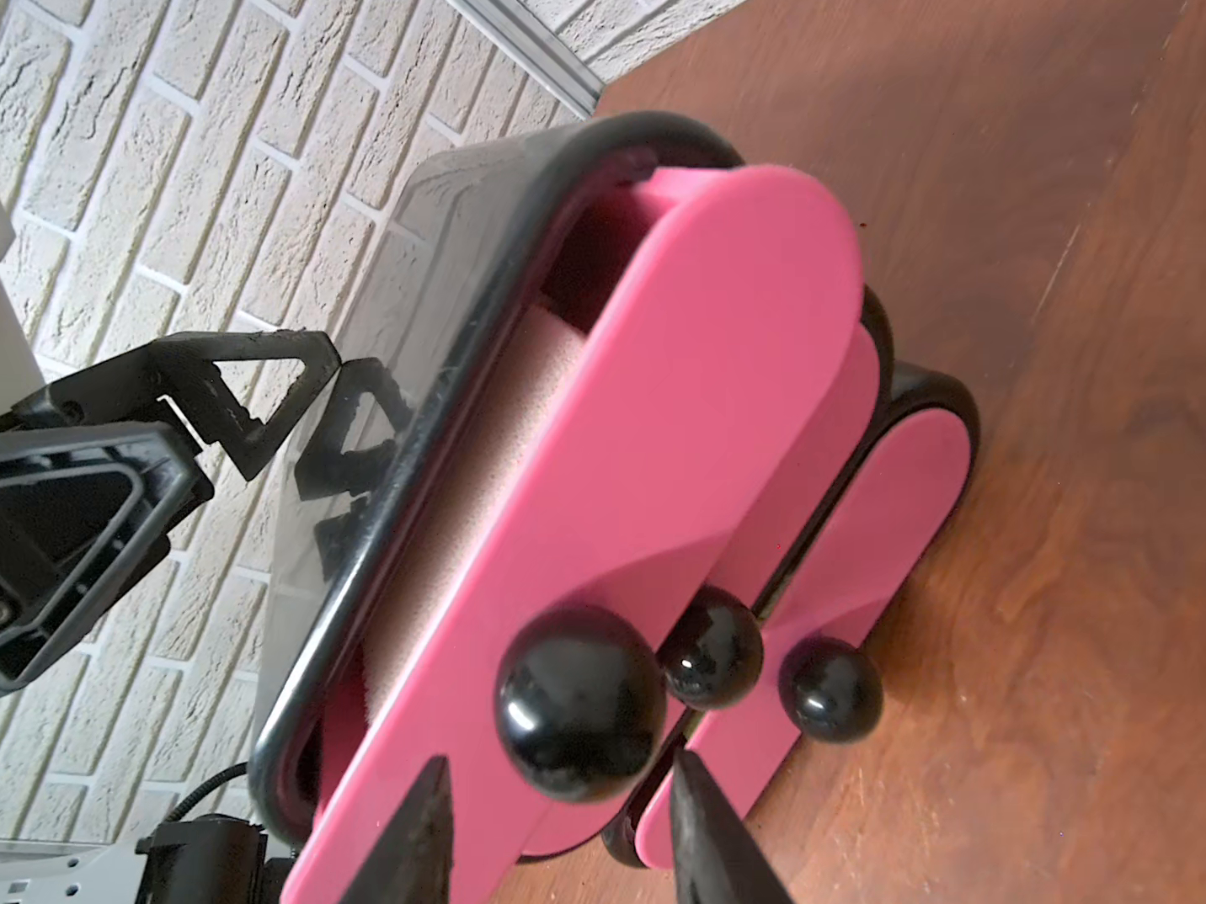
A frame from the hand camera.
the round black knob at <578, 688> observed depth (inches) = 3.9
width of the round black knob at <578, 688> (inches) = 1.2
